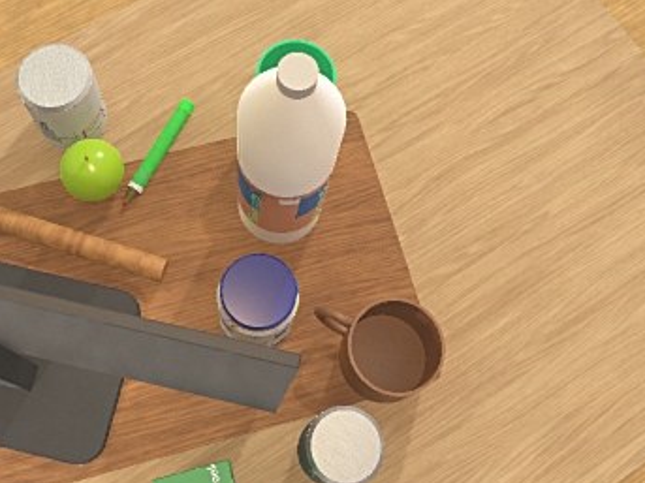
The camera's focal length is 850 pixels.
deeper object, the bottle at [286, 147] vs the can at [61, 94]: can
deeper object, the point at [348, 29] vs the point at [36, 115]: point at [348, 29]
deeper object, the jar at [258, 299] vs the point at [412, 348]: point at [412, 348]
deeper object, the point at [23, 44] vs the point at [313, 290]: point at [23, 44]
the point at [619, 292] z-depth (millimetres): 910
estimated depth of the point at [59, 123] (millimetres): 818
